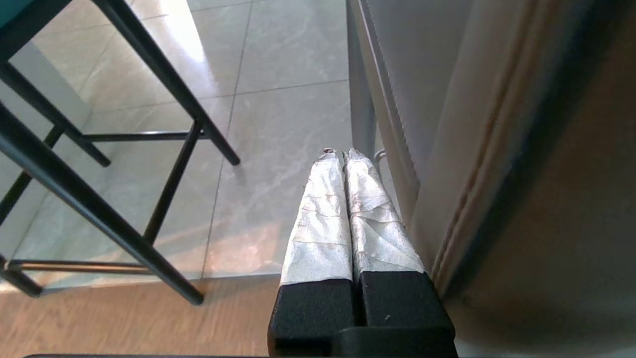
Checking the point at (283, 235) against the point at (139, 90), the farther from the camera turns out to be the point at (139, 90).
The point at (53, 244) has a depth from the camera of 0.827 metres.
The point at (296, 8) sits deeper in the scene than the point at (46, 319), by 0.641 metres.
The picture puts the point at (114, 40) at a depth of 1.385 metres.
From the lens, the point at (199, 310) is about 0.690 metres away.
